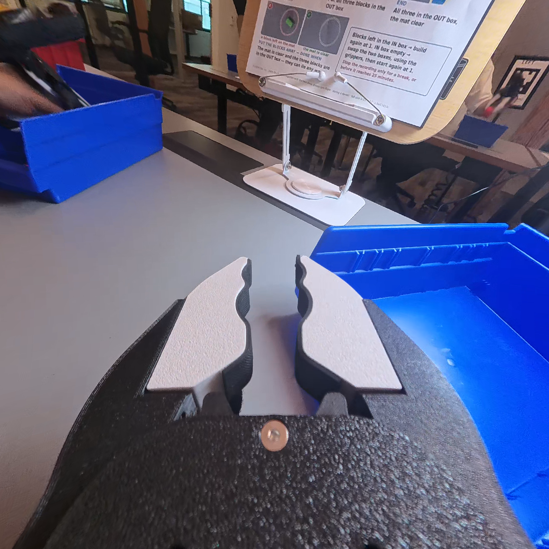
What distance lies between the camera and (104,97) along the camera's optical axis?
1.502 ft

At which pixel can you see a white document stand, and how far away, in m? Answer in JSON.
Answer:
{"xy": [312, 196], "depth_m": 0.453}

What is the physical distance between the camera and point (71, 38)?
0.315m

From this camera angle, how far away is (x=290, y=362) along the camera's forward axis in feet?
0.707

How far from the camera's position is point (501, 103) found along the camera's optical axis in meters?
1.508

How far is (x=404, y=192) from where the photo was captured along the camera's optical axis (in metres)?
2.241

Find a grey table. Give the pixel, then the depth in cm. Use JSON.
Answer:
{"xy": [133, 267], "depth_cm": 26.1}

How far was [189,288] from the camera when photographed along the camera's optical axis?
0.838 feet

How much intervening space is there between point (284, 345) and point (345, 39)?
1.302 feet

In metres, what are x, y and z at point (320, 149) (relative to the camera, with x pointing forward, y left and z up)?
(2.935, -0.592, 1.590)

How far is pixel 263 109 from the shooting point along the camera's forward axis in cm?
173.8

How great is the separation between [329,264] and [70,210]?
348mm

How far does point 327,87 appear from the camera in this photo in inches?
12.92

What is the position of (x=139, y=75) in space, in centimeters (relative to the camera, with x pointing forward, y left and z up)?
(272.9, 159.4, 235.2)

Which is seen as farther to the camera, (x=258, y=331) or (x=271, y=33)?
(x=271, y=33)

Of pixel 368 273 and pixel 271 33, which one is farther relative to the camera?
pixel 271 33

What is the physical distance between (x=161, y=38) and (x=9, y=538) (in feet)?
13.171

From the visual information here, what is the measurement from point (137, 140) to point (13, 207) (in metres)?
0.212

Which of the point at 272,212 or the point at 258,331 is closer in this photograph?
the point at 258,331
